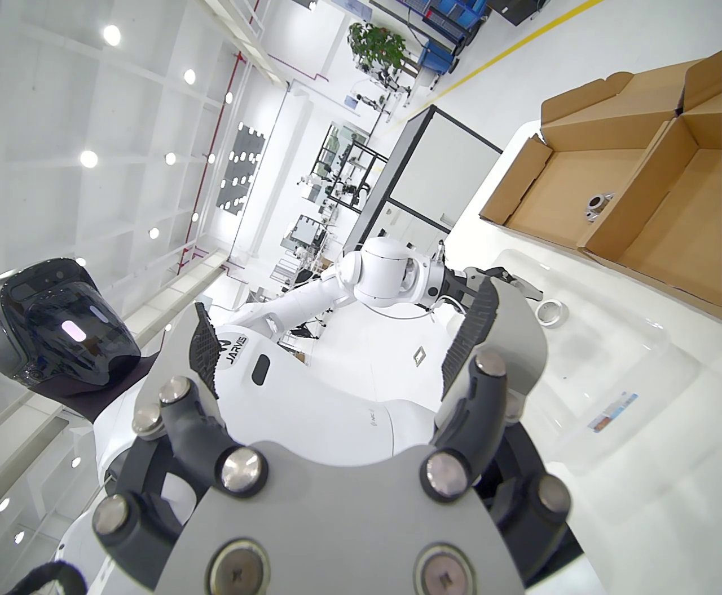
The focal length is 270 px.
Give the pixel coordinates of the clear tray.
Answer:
(612,393)

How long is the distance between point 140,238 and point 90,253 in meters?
0.884

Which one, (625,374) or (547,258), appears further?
(547,258)

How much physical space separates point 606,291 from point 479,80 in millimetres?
3872

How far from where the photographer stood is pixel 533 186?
0.617 metres

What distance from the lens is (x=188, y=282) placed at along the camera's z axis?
5705 millimetres

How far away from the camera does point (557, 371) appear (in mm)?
402

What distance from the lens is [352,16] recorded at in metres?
4.457

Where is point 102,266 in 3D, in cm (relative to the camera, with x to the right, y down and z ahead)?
(-367.6, -35.7, 401.6)

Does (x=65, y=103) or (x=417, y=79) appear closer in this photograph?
(x=65, y=103)

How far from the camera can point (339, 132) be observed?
5364 mm

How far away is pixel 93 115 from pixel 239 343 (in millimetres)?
4206

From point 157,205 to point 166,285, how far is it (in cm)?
176.1

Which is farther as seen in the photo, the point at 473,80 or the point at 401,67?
the point at 401,67

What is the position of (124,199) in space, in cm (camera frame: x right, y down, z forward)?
(-324.0, -131.9, 388.0)

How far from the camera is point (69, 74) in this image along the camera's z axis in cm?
245.5

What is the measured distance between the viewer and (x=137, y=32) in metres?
2.885

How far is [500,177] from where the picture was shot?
0.766 meters
